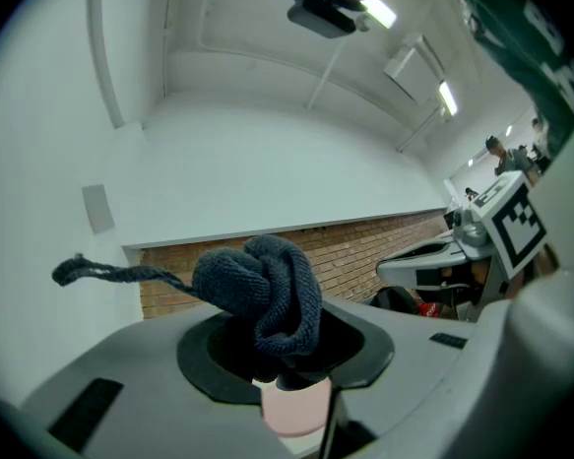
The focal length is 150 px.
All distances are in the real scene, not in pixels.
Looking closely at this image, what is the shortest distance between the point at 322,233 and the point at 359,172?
2.834ft

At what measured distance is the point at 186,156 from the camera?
2.694 ft

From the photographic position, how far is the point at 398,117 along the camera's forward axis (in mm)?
2116

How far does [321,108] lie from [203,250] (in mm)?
2383

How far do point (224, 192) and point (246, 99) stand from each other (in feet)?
4.571

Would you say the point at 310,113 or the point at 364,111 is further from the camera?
the point at 364,111

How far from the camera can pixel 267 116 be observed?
1315 millimetres

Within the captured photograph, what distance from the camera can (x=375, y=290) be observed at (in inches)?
43.15

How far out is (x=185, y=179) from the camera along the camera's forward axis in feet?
2.486

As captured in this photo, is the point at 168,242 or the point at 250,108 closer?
the point at 168,242

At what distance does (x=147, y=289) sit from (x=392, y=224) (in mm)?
2228

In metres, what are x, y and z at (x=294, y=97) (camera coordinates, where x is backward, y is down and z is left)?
(-1.584, -1.766, -0.122)

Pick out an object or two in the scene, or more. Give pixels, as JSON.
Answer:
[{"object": "pink plate", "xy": [292, 409]}, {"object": "cloth", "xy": [266, 287]}]

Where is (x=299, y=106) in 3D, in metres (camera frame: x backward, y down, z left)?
(-1.675, -1.668, -0.189)

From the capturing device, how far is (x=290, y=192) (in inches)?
38.93

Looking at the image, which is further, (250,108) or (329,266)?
(250,108)

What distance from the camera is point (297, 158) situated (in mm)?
1176

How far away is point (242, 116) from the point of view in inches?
46.76
